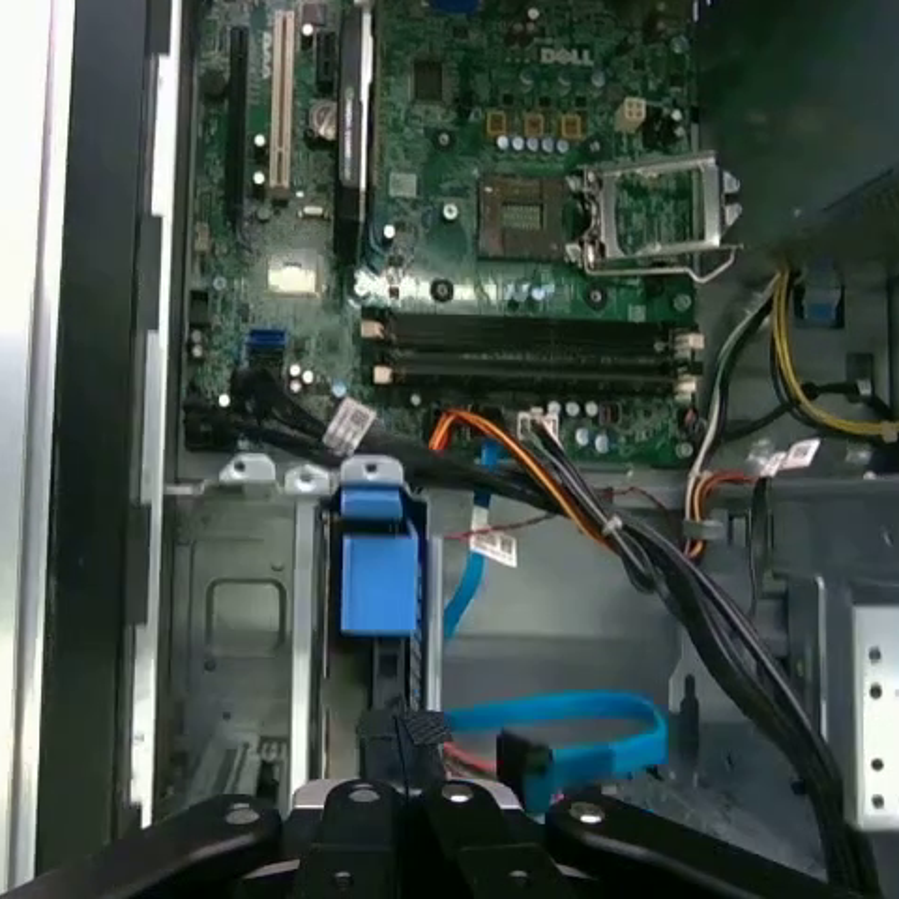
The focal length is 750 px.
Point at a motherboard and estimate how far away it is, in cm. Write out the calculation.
Position in the image: (459, 205)
Edge pixels: (191, 211), (720, 236)
Span in the image = sqrt((720 - 191)**2 + (236 - 211)**2) = 530 px
Real span ~ 24.6 cm
Depth = focal length * real span / span in the image = 750 * 24.6 / 530 = 34.8 cm
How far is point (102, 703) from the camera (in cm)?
18.2
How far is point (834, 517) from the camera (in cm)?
26.2
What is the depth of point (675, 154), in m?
0.36
